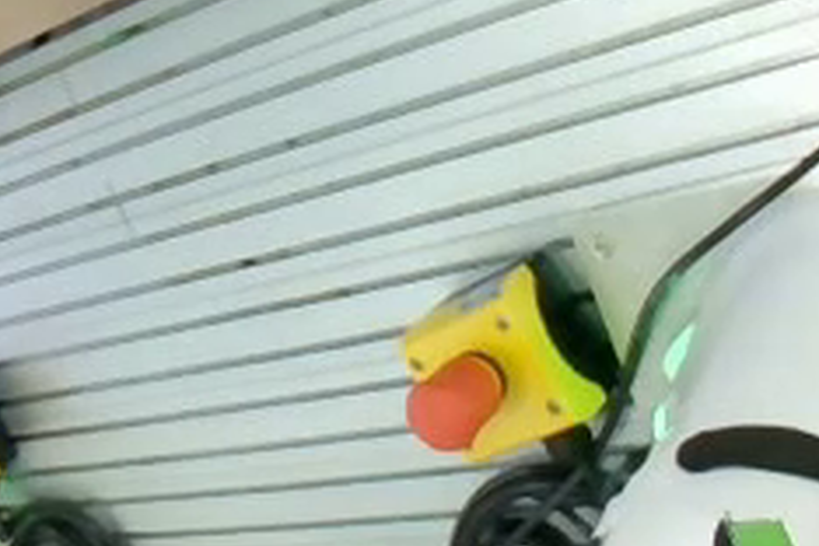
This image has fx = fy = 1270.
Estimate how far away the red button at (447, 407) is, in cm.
59.8
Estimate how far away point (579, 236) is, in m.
0.618
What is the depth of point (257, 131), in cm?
70.0
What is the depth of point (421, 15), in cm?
62.1
